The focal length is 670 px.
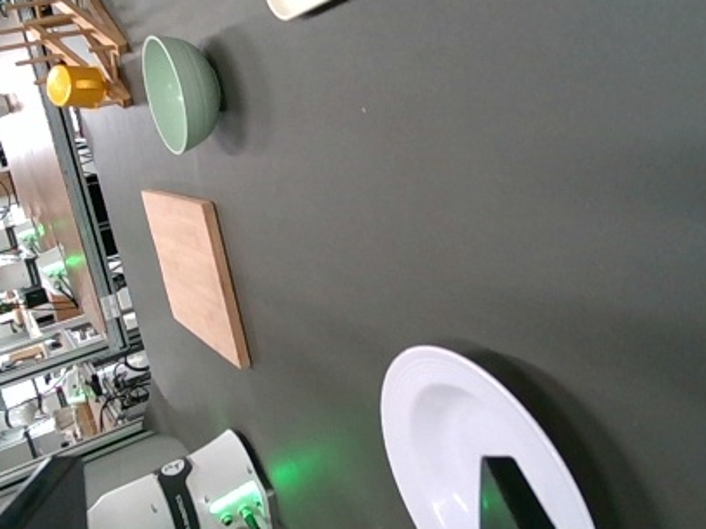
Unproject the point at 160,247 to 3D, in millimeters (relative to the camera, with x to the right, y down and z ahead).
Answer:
(-332, -30, 1140)

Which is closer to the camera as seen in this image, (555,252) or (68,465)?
(68,465)

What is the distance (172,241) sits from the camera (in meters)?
1.06

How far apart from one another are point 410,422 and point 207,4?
481mm

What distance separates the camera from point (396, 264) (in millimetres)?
539

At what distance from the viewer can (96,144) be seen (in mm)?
1435

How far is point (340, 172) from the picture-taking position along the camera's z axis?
57.1 cm

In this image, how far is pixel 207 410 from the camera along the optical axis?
126.1 cm

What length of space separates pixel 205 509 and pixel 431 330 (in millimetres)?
659

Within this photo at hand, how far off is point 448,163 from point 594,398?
17.0cm

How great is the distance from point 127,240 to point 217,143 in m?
0.75

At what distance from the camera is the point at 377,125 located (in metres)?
0.50

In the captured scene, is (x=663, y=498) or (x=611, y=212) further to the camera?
(x=663, y=498)

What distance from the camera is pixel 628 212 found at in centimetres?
34.0

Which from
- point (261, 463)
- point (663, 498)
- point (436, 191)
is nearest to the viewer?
point (663, 498)

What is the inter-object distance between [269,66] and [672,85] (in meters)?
0.41

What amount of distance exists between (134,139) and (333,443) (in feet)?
2.18

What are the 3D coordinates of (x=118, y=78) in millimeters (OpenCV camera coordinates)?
(-397, -315, 1104)

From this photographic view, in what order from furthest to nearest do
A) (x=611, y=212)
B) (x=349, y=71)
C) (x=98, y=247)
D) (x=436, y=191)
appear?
(x=98, y=247) > (x=349, y=71) > (x=436, y=191) > (x=611, y=212)

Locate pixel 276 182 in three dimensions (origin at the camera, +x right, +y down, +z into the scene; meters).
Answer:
(-0.080, -0.085, 0.691)

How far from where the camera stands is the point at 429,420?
1.739ft

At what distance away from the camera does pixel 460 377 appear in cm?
45.1

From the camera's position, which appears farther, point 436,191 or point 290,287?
point 290,287
